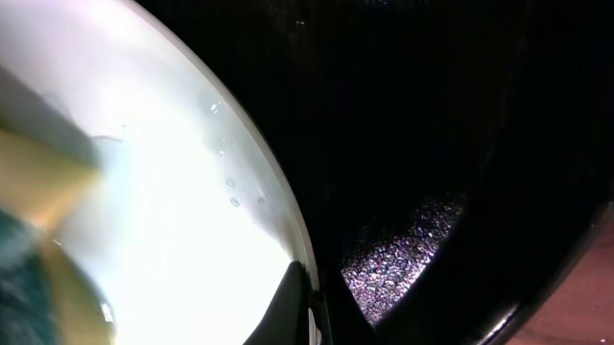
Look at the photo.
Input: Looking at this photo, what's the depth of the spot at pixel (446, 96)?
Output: About 7.6 cm.
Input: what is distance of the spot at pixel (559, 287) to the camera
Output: Depth: 8.9 cm.
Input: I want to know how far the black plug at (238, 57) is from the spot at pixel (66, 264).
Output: I don't see a black plug.
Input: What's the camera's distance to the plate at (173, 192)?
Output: The camera is 10.2 cm from the plate at (173, 192).
